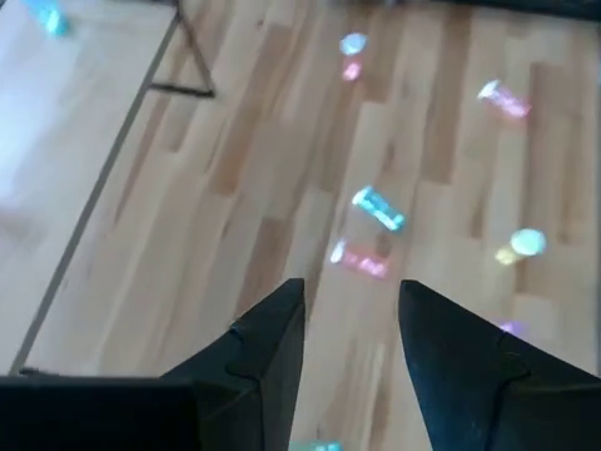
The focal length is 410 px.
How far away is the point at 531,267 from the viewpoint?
1.514 feet

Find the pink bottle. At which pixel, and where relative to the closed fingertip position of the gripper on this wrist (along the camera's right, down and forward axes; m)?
(359,261), offset (0.056, 0.023, 0.374)

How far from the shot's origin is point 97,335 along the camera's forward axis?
0.48 m

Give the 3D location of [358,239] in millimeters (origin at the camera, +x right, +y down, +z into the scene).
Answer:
(72, 18, 492)

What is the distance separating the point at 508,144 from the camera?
517 mm

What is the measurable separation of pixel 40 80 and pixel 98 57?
0.06 m

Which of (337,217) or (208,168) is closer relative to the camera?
(337,217)

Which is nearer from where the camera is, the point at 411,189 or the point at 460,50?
the point at 411,189

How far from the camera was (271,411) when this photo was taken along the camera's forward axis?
0.06 meters

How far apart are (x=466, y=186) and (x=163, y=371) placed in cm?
42.4

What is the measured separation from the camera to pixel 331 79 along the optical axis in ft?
1.88

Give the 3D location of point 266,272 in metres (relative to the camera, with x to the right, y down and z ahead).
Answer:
(-0.040, 0.056, 0.489)

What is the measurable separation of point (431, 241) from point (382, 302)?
0.10 metres

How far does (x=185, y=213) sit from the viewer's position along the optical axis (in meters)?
0.52

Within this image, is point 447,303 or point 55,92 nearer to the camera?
point 447,303

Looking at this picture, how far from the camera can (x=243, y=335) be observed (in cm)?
7.3

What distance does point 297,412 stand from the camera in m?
0.43

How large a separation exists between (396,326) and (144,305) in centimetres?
29.6
